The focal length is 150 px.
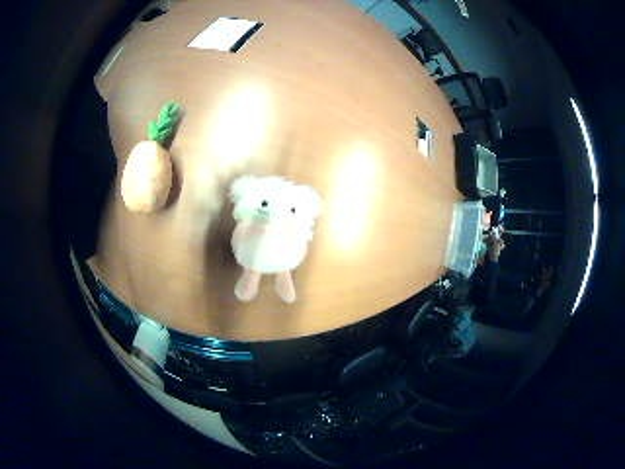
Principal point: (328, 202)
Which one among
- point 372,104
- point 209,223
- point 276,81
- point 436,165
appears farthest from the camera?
point 436,165

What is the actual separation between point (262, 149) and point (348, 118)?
220 mm

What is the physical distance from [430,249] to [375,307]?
0.396 metres

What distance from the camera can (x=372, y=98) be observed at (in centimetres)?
37.4

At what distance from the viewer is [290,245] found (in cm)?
18.4

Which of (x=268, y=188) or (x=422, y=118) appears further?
(x=422, y=118)

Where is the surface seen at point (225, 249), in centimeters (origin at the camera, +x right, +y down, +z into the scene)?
(-18.2, 8.7, 21.3)

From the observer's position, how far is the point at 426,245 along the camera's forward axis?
22.30 inches

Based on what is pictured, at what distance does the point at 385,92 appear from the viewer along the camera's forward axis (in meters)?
0.408

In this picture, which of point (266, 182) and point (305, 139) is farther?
point (305, 139)

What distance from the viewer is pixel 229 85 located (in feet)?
0.643

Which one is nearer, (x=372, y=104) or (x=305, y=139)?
(x=305, y=139)

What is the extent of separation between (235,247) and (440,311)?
99.40 inches

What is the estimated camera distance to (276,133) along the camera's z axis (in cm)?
25.1

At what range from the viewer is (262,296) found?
243 mm

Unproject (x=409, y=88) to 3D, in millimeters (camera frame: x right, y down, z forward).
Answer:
(351, -489, 494)

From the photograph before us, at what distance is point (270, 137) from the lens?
24.6 centimetres

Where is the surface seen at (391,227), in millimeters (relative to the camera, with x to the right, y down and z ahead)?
(189, 86, 422)

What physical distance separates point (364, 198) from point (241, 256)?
0.961 feet

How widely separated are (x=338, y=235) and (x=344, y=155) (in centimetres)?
18.4

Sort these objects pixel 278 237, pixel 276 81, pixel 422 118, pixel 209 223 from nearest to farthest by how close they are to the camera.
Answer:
pixel 278 237, pixel 209 223, pixel 276 81, pixel 422 118

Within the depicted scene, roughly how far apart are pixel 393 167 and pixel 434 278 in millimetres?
738

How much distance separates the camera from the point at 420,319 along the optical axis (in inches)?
45.27
